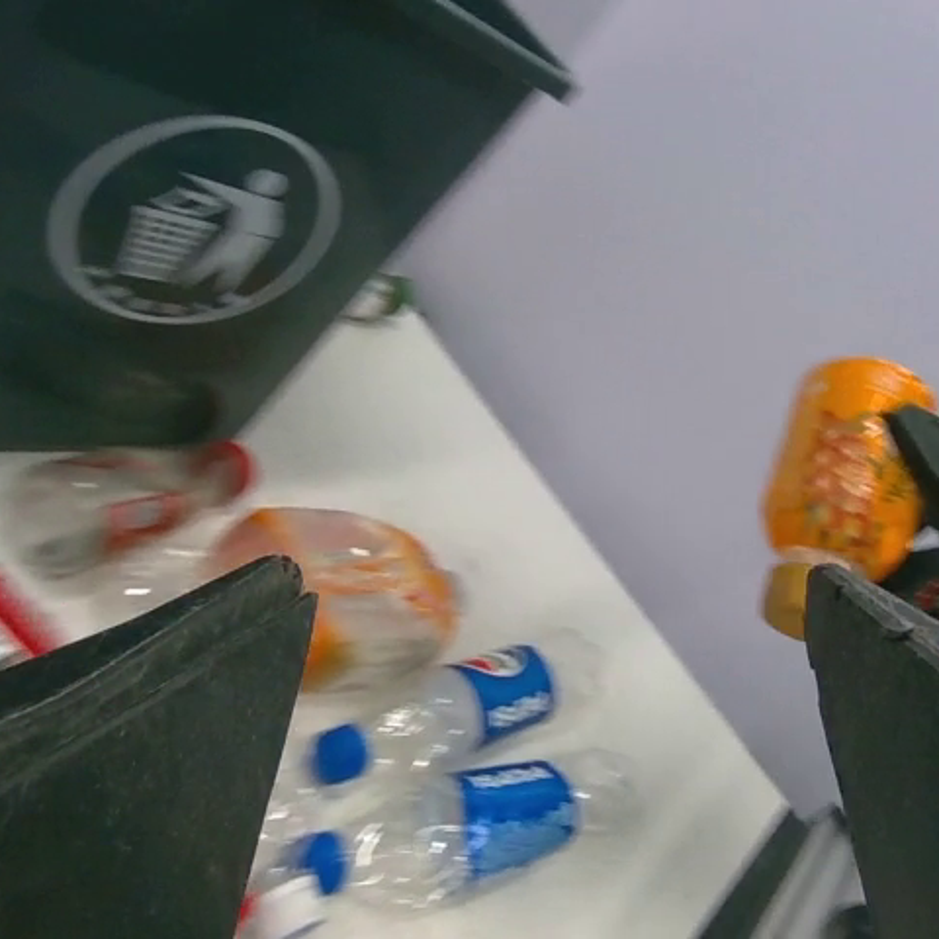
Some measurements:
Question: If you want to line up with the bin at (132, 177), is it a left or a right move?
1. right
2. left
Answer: 2

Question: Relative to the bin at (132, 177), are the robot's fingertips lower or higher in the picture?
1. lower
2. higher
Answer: 1

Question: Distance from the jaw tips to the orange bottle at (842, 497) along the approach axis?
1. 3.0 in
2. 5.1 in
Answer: 2

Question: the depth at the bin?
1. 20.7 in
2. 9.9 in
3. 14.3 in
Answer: 3

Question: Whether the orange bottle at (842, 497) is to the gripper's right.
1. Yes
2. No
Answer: 1

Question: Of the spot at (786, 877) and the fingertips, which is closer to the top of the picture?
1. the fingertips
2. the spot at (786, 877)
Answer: 1

